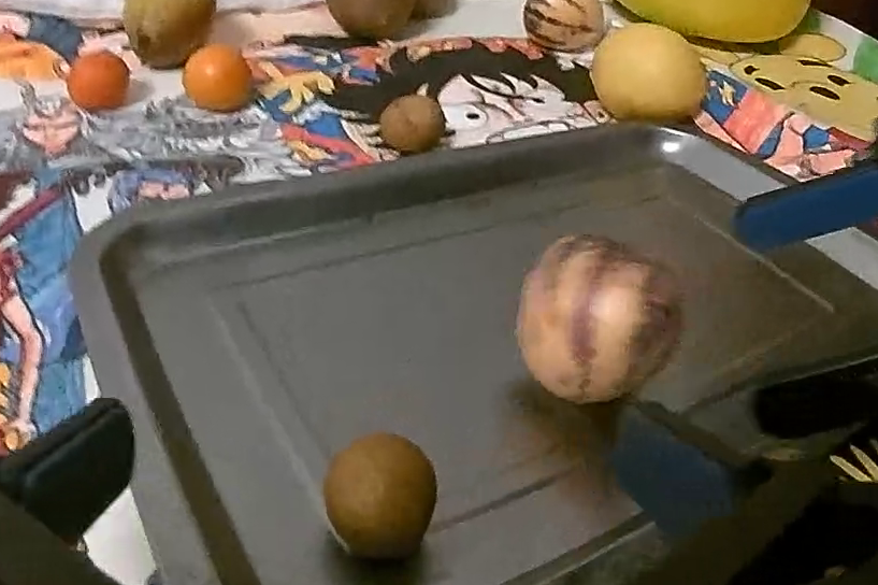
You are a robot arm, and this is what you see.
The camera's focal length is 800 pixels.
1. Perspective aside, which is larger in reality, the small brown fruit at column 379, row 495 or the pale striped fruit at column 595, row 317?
the pale striped fruit
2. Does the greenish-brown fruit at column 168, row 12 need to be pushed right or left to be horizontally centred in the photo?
right
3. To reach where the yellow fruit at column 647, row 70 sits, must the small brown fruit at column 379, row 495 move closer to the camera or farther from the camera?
farther
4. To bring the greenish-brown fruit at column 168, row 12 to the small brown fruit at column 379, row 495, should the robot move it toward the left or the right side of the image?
right
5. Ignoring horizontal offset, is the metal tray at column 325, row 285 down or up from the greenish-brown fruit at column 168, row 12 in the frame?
down
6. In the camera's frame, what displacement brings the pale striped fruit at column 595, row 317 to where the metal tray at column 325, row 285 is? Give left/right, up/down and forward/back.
0.076 meters to the left, 0.002 meters up and 0.079 meters forward
